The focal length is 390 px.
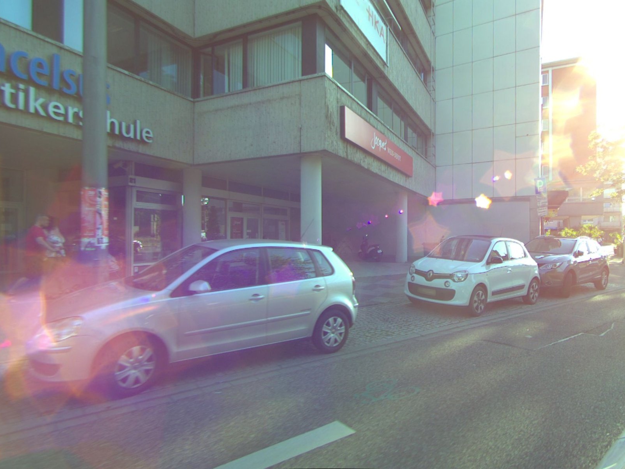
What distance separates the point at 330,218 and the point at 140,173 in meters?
16.5

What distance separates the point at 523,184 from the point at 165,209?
18090mm

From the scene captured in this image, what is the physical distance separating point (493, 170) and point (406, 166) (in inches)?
313

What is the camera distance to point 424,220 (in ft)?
77.7

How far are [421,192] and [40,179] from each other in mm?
16670

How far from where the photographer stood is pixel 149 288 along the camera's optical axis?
4.19m

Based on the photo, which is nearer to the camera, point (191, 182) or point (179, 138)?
point (179, 138)

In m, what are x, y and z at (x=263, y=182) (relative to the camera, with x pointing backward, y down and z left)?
(-16.98, -2.19, 2.09)

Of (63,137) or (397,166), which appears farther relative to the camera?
(397,166)

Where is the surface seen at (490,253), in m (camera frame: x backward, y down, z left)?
(-7.88, 0.38, -3.69)

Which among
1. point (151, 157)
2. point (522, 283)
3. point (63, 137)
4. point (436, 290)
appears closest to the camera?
point (436, 290)

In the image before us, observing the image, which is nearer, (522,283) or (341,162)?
(522,283)

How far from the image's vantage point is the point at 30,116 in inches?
337

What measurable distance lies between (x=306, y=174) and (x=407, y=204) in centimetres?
982

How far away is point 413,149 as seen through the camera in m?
18.6

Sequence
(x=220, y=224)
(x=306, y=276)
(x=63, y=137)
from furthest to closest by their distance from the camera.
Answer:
(x=220, y=224) → (x=63, y=137) → (x=306, y=276)

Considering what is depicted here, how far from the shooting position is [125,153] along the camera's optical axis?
1128 centimetres

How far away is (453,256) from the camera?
26.5 feet

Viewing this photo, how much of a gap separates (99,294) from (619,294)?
1185 cm

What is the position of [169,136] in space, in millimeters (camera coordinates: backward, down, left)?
(-11725, -2800, 4235)

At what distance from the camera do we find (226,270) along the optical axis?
5.86 meters

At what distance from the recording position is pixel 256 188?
17.6 m

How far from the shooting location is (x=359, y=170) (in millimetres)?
13794
